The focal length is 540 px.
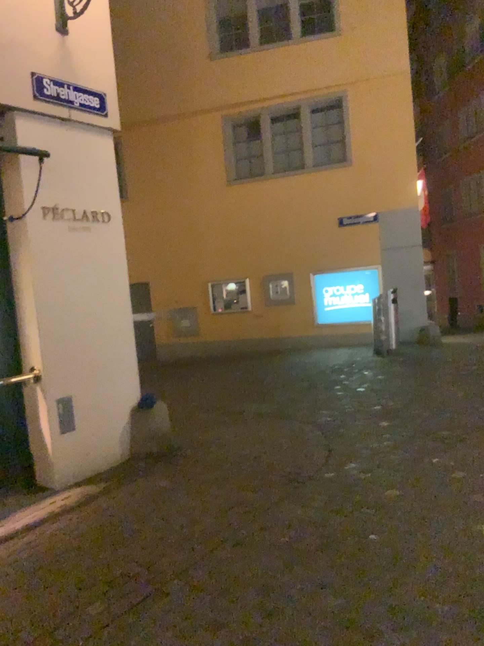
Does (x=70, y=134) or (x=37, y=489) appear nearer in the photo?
(x=37, y=489)

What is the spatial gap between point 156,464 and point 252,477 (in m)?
0.94

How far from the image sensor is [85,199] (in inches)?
187

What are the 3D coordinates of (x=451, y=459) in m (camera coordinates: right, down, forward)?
(1.63, 1.11, 4.19)

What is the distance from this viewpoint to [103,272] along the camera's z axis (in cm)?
488

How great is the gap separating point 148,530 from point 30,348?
1.82 meters

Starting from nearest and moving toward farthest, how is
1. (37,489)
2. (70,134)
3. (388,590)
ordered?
(388,590), (37,489), (70,134)

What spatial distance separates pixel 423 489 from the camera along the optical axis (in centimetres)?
366

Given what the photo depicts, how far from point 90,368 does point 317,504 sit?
2301mm

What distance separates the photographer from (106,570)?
3.06m

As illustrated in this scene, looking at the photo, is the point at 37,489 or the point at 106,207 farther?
the point at 106,207

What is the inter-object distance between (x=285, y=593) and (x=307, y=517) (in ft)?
2.78

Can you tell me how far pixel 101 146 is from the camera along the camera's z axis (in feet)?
16.1

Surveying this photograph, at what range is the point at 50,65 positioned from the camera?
14.6ft

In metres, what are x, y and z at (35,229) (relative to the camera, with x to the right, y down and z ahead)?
(-1.67, -0.70, 4.39)

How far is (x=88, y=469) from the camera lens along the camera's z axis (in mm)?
4648

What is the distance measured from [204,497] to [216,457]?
0.87m

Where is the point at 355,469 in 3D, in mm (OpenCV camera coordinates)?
(887, 1187, 4191)

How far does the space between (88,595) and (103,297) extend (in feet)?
8.71

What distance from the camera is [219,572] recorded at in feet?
9.51

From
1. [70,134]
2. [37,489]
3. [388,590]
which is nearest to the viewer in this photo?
[388,590]

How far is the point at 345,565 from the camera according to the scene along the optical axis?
2.82m
